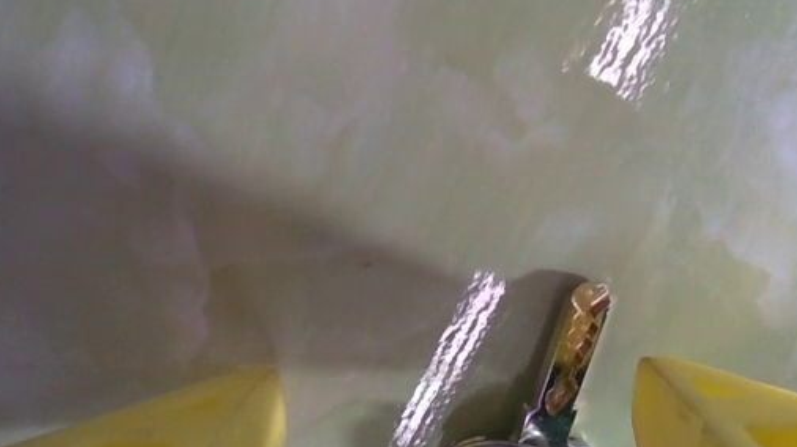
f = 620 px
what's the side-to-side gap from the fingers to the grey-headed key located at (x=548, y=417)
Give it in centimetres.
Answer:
1.5 centimetres to the right
